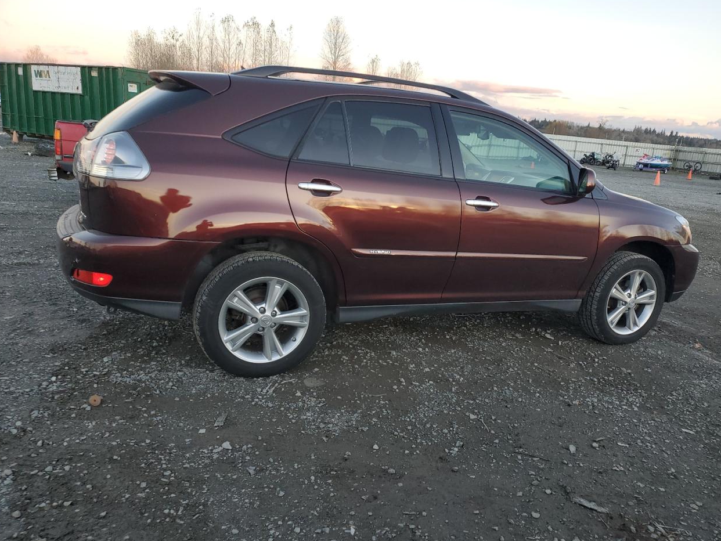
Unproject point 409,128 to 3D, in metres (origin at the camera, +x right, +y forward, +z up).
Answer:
(0.32, 3.57, 0.94)

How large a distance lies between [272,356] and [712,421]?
8.91ft

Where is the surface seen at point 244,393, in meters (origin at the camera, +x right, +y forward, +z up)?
(-0.68, 3.16, -0.72)

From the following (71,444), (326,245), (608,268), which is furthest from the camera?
(608,268)

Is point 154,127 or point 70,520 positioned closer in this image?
point 70,520

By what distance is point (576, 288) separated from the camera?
13.6 ft

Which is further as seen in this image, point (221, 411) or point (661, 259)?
point (661, 259)

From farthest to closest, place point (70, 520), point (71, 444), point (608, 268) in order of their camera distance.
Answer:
point (608, 268) → point (71, 444) → point (70, 520)

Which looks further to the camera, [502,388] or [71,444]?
[502,388]

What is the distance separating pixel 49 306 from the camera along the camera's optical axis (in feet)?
13.7

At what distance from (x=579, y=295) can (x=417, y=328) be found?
4.22 feet

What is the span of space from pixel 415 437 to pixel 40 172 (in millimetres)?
12744

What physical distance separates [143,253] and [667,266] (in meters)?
4.07

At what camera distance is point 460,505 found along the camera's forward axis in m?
2.38

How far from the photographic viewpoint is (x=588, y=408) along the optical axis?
3308 mm

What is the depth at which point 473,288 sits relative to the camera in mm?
3804

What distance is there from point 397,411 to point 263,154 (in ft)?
5.49

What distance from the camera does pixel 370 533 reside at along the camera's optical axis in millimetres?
2180

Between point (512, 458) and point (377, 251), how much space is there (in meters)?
1.42

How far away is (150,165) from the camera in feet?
9.53

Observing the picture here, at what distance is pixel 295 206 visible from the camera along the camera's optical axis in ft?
10.3

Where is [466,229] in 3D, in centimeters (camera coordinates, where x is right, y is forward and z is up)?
(70, 359, 27)

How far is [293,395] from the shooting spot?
3.19m
